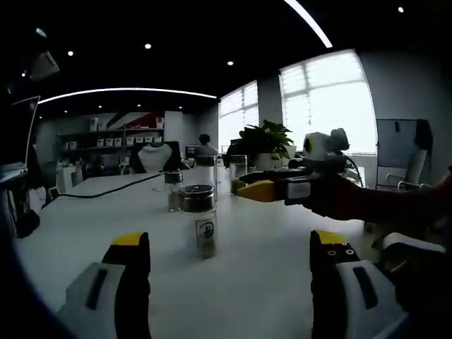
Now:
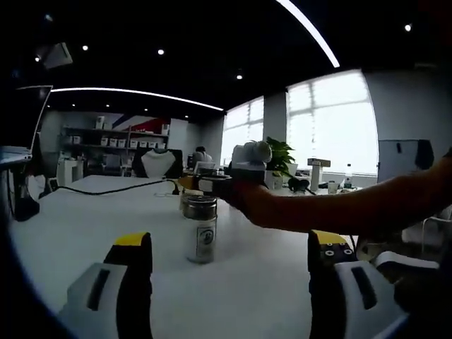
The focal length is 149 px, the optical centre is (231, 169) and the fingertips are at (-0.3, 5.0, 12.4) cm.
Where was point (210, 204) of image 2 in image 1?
[207, 194]
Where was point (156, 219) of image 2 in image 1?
[154, 216]
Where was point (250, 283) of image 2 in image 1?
[255, 278]
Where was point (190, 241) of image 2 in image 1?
[189, 235]
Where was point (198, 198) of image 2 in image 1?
[193, 188]
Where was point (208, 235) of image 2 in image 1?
[208, 228]
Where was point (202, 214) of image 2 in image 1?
[200, 205]
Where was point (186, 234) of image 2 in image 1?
[184, 229]
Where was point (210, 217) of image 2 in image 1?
[209, 208]
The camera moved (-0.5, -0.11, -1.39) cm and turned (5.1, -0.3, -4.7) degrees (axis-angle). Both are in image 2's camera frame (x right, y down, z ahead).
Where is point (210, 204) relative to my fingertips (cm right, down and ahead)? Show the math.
Match in image 1: (207, 194)
Lens distortion: small
With the camera's turn undone = (207, 194) rotated by (-5.1, 0.3, 4.7) degrees = (205, 206)
Parallax in x = 205 - 210 = -5 px, too small to triangulate
Estimated depth ≈ 17.1 cm
Right of the camera ≈ -2.5 cm
Down from the camera ≈ 4.2 cm
Offset = (right, down, depth) - fingertips = (-2.5, 4.2, 17.1) - (-0.3, 5.0, 12.4) = (-2.2, -0.8, 4.7) cm
Would the fingertips close on that exact spot? no
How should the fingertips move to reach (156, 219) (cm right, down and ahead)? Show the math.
Match in image 1: (154, 216)
Lens distortion: too large to triangulate
Estimated depth ≈ 28.8 cm
Right of the camera ≈ -16.6 cm
Down from the camera ≈ 11.4 cm
Offset = (right, down, depth) - fingertips = (-16.6, 11.4, 28.8) - (-0.3, 5.0, 12.4) = (-16.3, 6.4, 16.4) cm
Would the fingertips close on that exact spot? no
